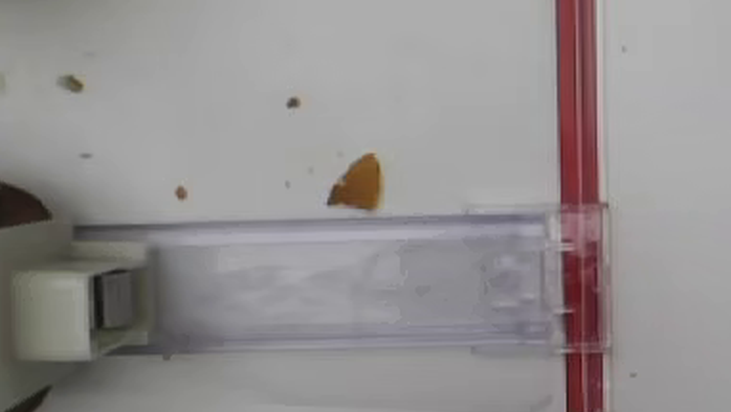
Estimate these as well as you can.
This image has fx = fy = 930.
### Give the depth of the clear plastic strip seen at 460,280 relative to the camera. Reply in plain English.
24.5 cm or so.

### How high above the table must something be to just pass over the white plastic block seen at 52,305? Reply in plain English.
It reaches 4.7 cm.

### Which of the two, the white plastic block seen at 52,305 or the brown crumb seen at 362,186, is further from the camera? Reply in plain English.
I'd go with the brown crumb.

